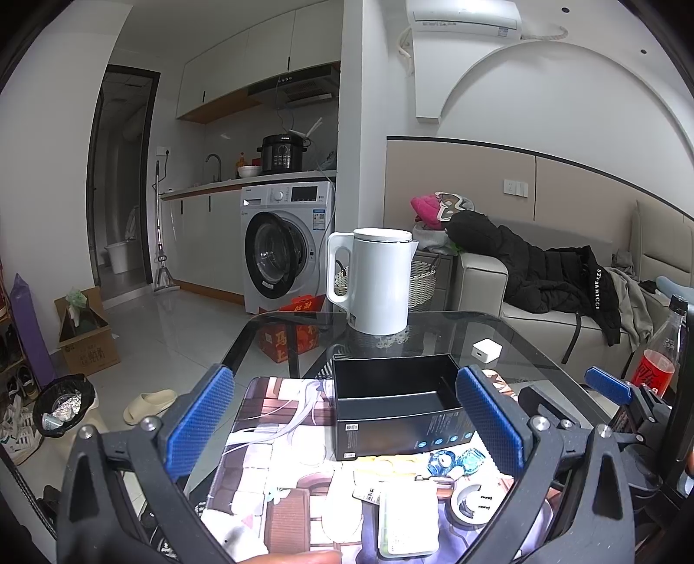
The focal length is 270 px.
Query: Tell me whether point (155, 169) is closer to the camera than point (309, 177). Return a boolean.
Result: False
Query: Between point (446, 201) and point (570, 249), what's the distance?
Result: 0.8 m
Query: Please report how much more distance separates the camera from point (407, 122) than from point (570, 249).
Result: 0.5 m
